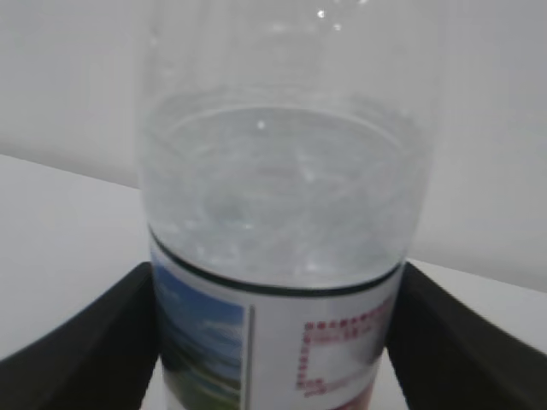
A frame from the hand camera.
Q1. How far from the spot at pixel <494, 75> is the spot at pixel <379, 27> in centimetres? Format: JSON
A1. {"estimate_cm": 6.5}

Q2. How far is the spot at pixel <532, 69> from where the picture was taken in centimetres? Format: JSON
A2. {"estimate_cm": 21.5}

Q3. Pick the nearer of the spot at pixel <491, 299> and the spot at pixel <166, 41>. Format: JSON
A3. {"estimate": "spot at pixel <491, 299>"}

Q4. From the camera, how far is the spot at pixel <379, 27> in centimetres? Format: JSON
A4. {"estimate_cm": 23.4}

